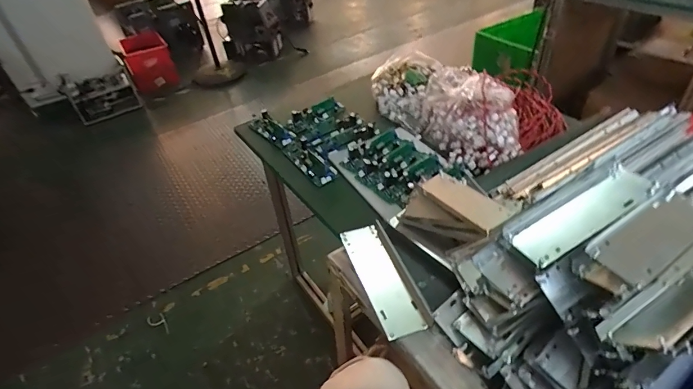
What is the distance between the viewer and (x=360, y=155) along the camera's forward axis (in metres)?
0.94

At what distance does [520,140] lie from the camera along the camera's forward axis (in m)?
0.90

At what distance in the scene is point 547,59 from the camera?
6.457 ft

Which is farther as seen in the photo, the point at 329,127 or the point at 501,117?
the point at 329,127

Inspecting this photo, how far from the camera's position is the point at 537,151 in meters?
0.82

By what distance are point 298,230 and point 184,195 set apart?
1.08 meters

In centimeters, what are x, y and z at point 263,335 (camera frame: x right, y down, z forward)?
(-29.0, 49.4, 140.1)

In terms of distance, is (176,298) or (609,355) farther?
(176,298)

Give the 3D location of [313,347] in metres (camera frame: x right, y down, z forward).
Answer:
(-0.112, 0.509, 1.337)

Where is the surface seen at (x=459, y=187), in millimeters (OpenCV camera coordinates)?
(196, -12, 697)

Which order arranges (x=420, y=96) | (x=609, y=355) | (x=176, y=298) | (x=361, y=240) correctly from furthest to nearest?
(x=176, y=298)
(x=420, y=96)
(x=361, y=240)
(x=609, y=355)

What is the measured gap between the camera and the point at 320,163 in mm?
931

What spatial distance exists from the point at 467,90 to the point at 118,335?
1458 mm

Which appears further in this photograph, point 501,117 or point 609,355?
point 501,117

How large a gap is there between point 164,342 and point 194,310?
147 millimetres

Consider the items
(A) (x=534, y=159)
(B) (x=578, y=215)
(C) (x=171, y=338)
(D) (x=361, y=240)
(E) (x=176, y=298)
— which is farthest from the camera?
(E) (x=176, y=298)

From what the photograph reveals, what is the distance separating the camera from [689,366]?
0.43m

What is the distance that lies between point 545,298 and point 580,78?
1.92 meters

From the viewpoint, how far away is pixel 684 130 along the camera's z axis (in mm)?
736

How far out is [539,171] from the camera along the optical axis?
2.441 ft

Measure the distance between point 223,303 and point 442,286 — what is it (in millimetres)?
1138

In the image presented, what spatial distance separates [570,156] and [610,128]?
0.478 ft

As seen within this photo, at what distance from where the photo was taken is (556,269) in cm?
46.3
